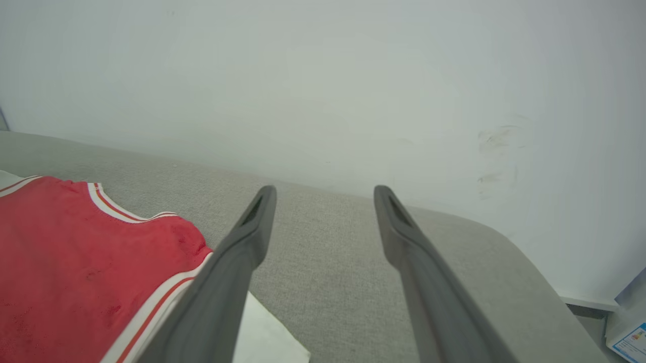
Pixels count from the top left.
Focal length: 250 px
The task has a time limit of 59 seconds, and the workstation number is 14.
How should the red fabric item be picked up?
Pinch an edge and lift gently.
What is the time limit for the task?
59 seconds
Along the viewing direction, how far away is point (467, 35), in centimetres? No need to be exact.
45 centimetres
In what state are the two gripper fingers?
Open, with a gap between them.
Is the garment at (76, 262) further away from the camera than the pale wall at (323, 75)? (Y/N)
N
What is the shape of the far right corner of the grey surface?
The corner is rounded.
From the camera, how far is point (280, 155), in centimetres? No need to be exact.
61 centimetres
